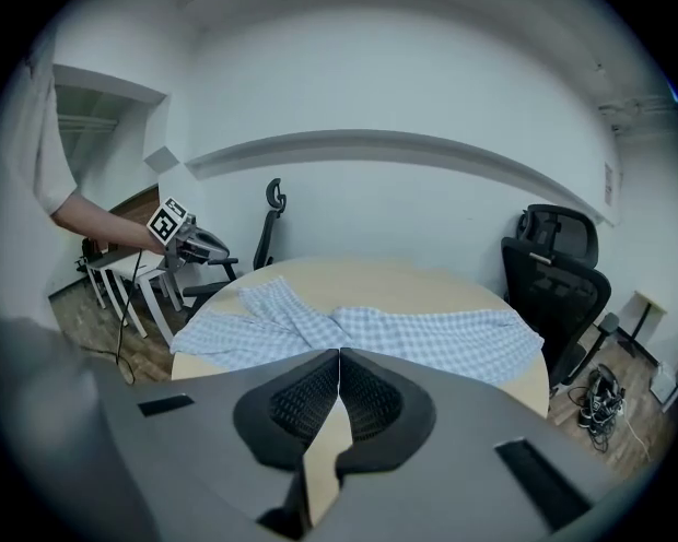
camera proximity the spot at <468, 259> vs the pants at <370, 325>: pants at <370, 325>
